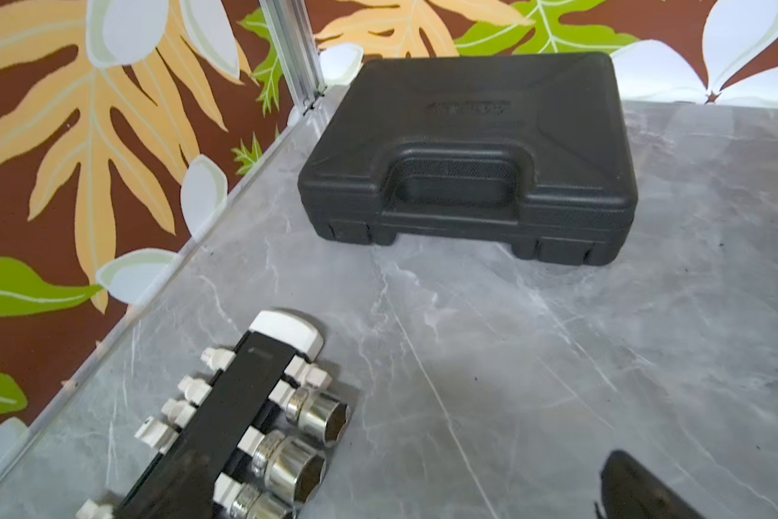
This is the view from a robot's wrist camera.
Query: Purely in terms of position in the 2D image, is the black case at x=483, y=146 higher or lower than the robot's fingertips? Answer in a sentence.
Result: In the 2D image, the black case at x=483, y=146 appears higher than the robot's fingertips.
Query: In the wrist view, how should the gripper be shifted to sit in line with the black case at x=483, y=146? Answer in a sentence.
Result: To aim the arm at the black case at x=483, y=146, jog it 5.7 centimeters right and 2.3 centimeters up.
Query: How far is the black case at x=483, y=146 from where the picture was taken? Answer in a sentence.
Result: From the lens, the black case at x=483, y=146 is about 28.3 centimeters away.
